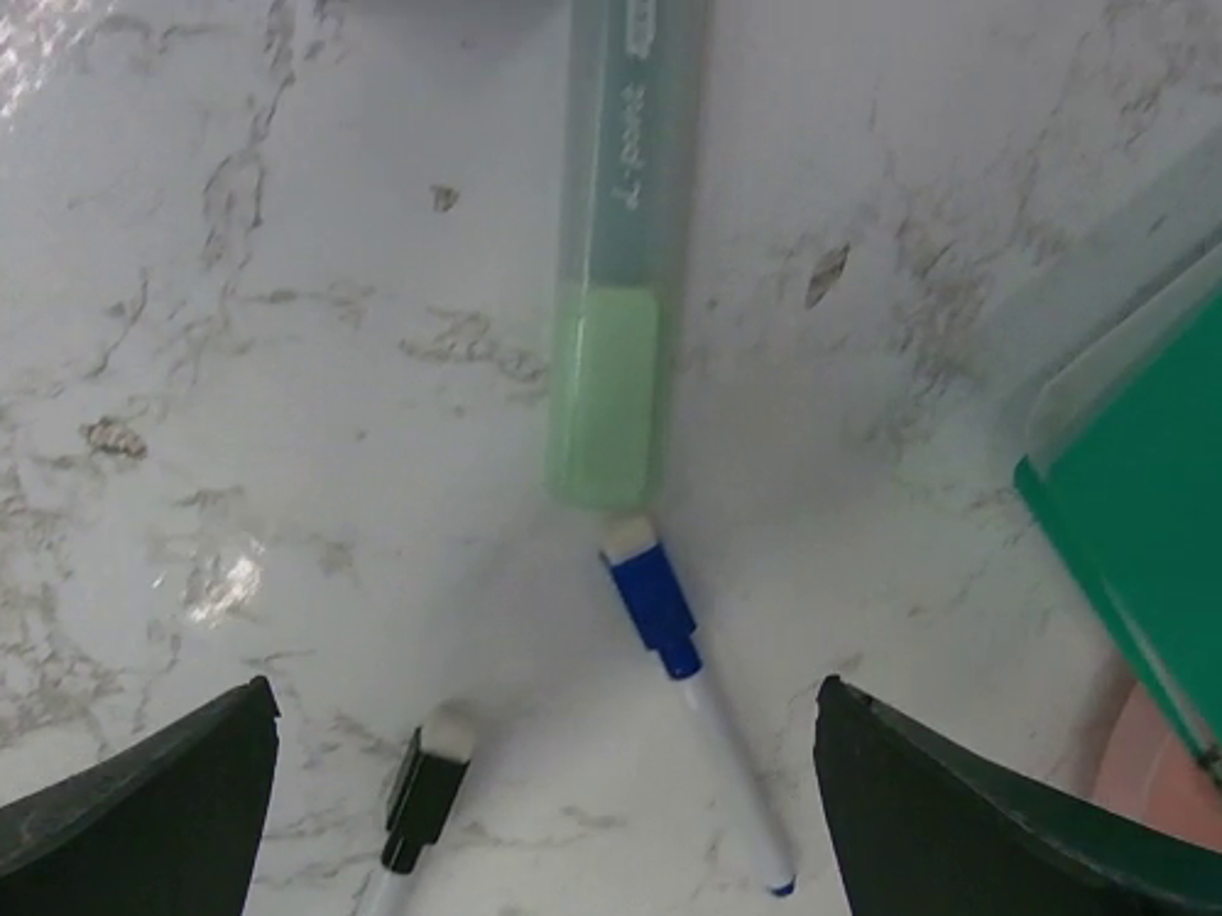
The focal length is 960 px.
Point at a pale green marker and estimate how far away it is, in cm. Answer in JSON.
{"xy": [637, 42], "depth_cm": 17.7}
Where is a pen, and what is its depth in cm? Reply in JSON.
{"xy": [437, 762], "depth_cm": 21.5}
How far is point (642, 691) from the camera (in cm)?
22.8
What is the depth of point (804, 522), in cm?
21.9
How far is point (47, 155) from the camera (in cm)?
17.5
